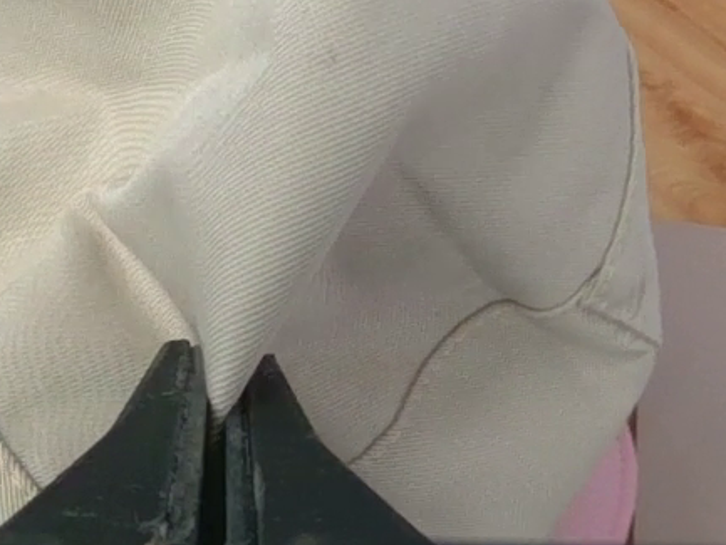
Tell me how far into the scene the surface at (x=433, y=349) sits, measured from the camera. About 16.8 centimeters
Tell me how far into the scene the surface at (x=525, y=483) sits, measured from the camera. About 18.1 centimeters
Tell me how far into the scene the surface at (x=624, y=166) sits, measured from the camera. About 17.8 centimeters
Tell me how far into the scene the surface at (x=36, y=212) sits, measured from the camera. About 16.0 centimeters
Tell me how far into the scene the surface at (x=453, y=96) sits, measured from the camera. About 14.9 centimeters
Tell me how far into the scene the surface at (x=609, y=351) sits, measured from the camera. About 18.6 centimeters
